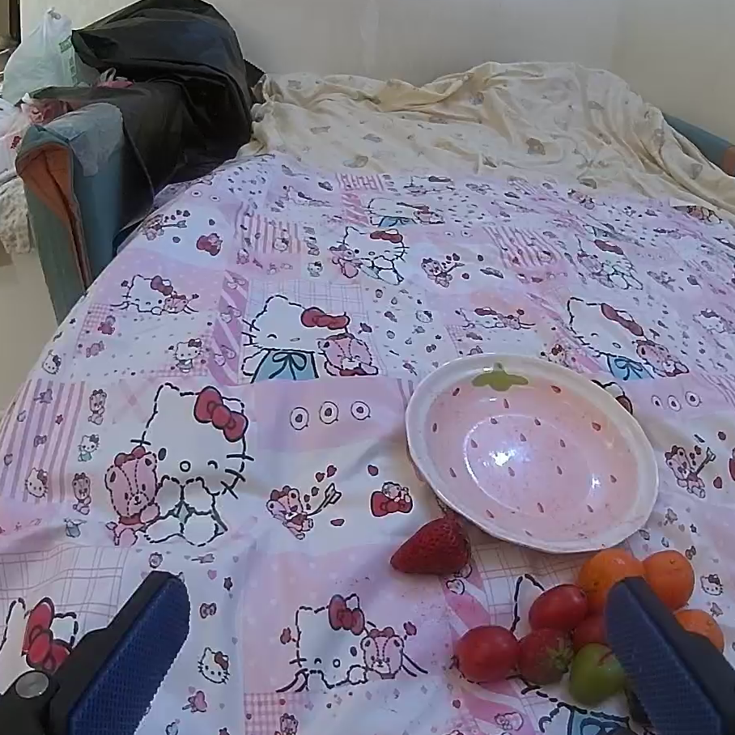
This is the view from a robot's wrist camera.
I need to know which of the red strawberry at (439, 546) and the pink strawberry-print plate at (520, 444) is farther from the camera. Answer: The pink strawberry-print plate
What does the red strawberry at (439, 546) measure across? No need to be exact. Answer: 4 cm
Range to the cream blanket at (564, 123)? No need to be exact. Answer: 121 cm
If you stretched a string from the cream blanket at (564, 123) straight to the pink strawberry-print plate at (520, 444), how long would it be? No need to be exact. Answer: 130 cm
